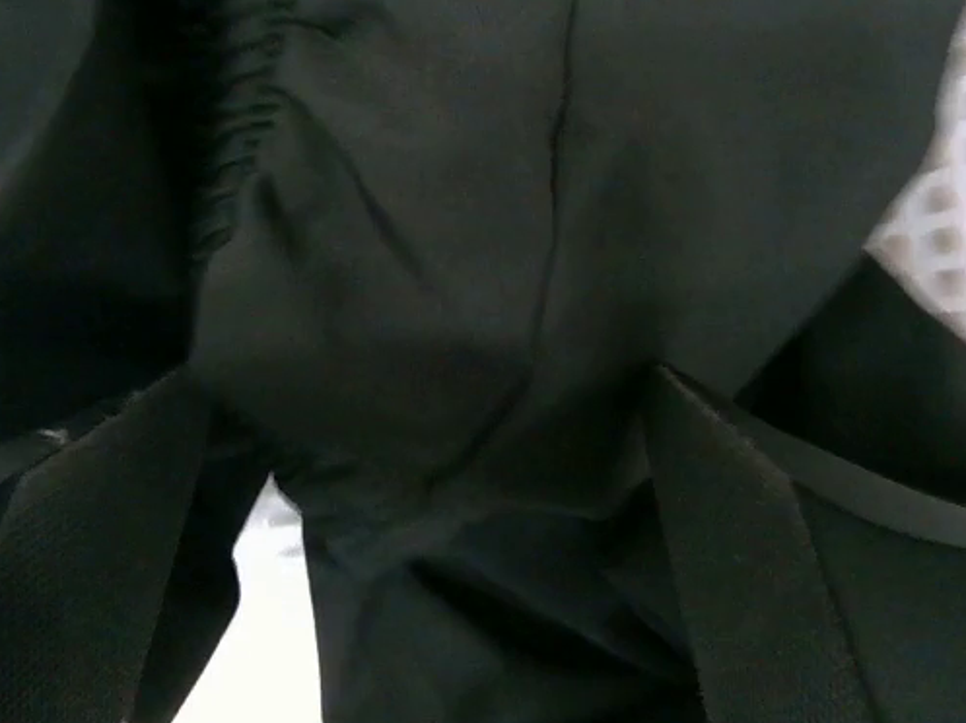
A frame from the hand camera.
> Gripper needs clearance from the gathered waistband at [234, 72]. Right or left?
right
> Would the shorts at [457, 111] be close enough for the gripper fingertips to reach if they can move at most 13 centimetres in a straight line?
yes
